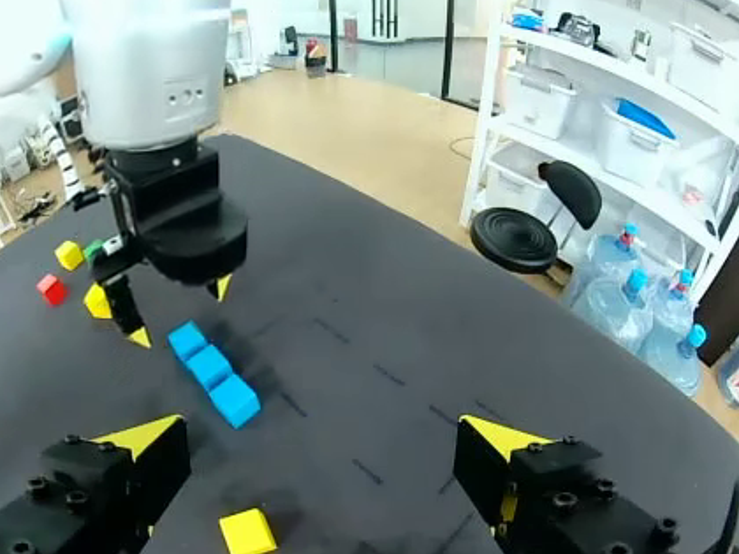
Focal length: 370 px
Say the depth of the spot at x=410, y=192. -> 1.990 metres
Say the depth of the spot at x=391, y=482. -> 0.265 metres
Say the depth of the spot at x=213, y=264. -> 0.216 metres
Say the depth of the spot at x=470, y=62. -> 2.913 metres
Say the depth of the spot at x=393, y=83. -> 3.519 metres
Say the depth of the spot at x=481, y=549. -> 0.223 metres
